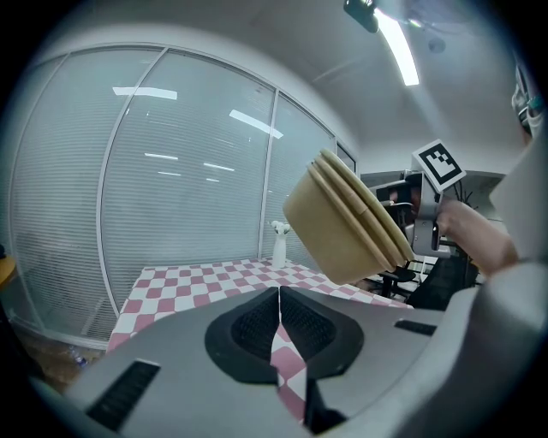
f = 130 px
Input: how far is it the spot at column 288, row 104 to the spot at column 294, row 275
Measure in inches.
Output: approx. 62.3 inches
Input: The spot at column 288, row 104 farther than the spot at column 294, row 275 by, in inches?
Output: approx. 13.3 inches
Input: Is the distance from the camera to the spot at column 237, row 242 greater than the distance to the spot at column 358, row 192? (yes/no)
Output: yes
